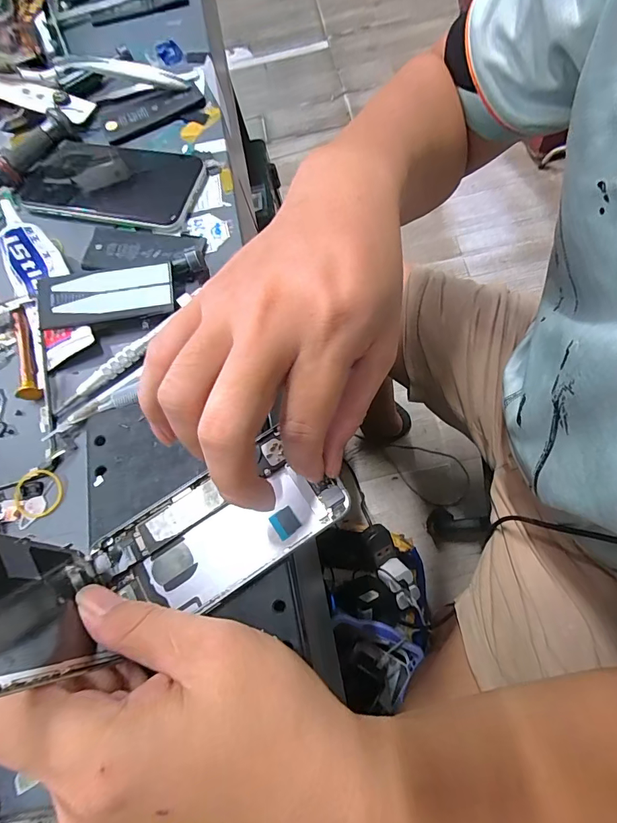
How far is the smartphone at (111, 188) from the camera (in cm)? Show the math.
Edges: (26, 175), (199, 197)
True size across the line of sight ≈ 14.8 cm
Size in the image = √((199 - 26)² + (197 - 175)²) = 174 px
Focal length ≈ 400 px
Distance from the camera = focal length · true size / size in the image = 400 · 14.8 / 174 = 34.0 cm
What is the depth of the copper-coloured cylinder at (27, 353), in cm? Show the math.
Edges: (24, 306), (29, 400)
True size across the line of sight ≈ 6.7 cm
Size in the image = √((29 - 24)² + (400 - 306)²) = 94 px
Distance from the camera = focal length · true size / size in the image = 400 · 6.7 / 94 = 28.5 cm
